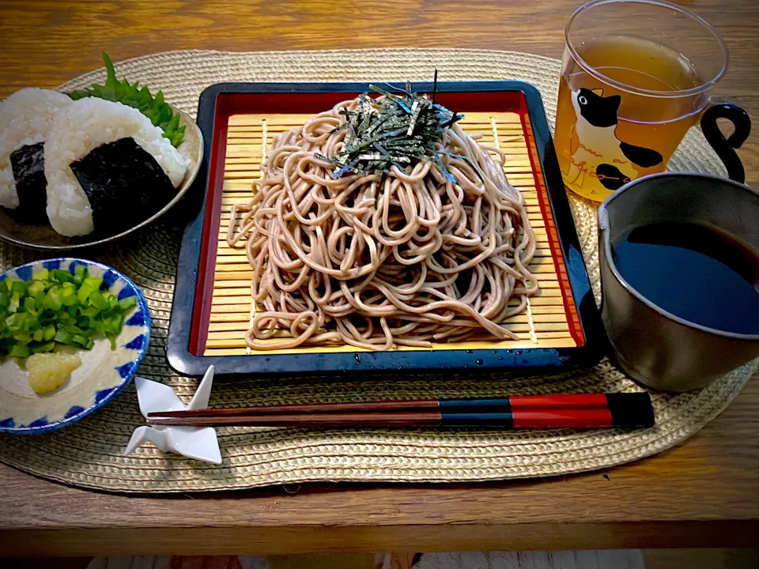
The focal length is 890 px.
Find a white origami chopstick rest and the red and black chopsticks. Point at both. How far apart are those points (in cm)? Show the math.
White origami chopstick rest: at (175, 435), depth ≈ 39.0 cm
Red and black chopsticks: at (432, 412), depth ≈ 39.7 cm
Difference across the image ≈ 11.3 cm
Depth difference = 39.7 − 39.0 = 0.7 cm
Distance = √(difference across the image² + depth difference²) = √(11.3² + 0.7²) = 11.3 cm
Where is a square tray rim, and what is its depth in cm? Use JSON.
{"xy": [384, 359], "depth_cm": 40.2}
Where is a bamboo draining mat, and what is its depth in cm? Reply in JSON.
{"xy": [239, 270], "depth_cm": 45.7}
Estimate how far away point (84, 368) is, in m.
0.410
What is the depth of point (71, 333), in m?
0.415
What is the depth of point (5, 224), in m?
0.456
